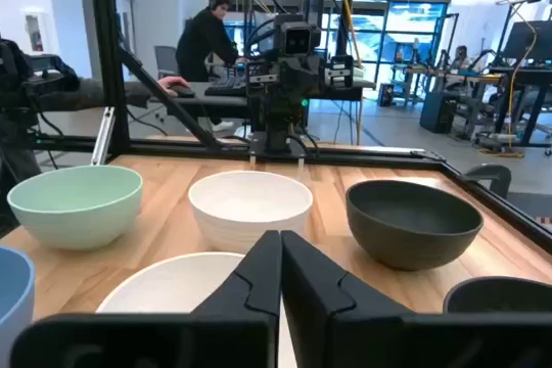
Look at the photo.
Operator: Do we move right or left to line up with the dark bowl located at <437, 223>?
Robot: right
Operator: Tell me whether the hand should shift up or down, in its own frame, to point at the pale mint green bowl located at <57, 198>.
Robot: down
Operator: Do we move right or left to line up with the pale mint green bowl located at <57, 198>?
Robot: left
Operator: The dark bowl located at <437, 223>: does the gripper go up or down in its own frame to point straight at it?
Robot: down
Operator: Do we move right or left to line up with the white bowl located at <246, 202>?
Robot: left
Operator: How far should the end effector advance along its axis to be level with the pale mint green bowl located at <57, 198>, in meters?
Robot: 0.31 m
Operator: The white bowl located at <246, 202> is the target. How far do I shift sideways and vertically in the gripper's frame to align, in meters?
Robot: left 0.02 m / down 0.13 m
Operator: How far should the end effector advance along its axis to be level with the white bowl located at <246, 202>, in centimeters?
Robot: 33 cm
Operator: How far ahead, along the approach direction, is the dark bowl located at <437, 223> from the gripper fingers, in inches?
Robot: 11 in
